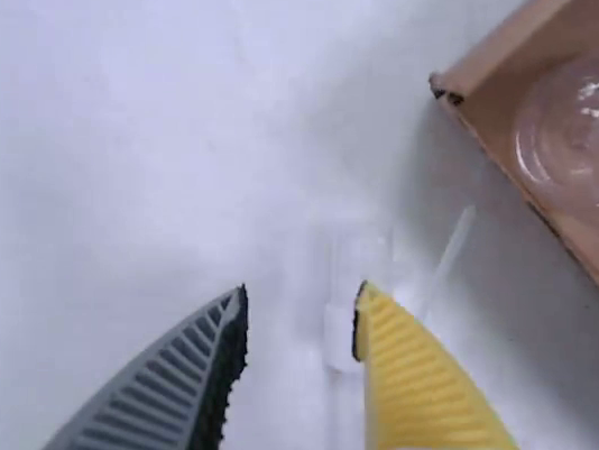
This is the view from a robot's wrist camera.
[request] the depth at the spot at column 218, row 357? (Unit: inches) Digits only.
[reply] 4.2
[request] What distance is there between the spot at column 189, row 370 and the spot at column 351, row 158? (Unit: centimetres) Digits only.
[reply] 8.5
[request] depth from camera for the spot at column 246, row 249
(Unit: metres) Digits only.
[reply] 0.168
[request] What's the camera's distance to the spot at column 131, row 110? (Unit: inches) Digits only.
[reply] 6.6
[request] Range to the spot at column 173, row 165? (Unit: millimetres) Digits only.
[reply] 168
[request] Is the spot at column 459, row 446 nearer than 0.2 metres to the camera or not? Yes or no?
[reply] yes
